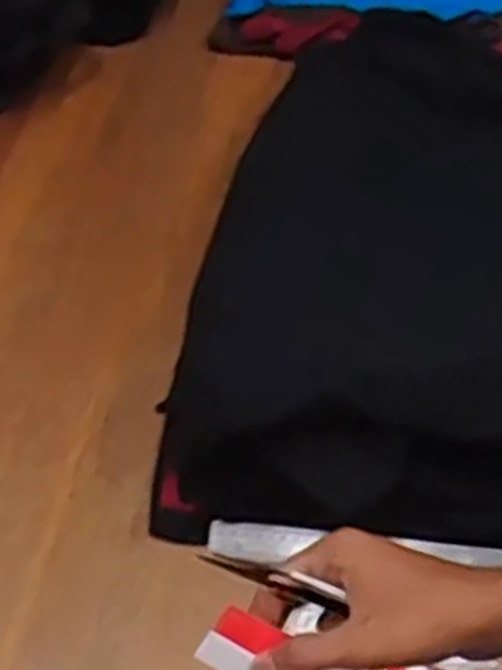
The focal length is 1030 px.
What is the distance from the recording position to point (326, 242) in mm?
971

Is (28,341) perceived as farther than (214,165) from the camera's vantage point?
No

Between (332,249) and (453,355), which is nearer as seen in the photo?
(453,355)

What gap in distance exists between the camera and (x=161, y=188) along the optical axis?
1.07 metres

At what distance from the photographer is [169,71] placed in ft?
4.08

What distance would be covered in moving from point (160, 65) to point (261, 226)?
34.9 cm

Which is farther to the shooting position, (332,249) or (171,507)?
(332,249)

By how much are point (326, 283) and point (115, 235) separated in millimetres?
225

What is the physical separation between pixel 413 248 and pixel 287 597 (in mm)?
490

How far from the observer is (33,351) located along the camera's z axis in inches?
38.25

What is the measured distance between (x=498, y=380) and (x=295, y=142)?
364mm

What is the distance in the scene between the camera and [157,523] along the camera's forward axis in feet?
2.74

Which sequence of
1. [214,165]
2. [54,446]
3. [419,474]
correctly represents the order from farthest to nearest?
1. [214,165]
2. [54,446]
3. [419,474]

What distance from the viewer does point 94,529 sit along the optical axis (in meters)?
0.83

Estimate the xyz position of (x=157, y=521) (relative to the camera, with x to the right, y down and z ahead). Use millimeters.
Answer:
(-76, 152, 835)

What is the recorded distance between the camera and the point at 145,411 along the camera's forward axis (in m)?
0.91

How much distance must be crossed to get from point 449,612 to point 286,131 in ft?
2.08

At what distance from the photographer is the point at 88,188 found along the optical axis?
1.08m

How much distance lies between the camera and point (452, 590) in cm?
50.4

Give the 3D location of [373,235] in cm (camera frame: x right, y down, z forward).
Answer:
(11.5, -9.2, 97.5)

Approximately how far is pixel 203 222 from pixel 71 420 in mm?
250

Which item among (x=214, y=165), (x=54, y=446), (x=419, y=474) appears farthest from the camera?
(x=214, y=165)

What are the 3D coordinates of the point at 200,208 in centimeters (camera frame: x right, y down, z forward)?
(-5.0, -12.5, 105.7)
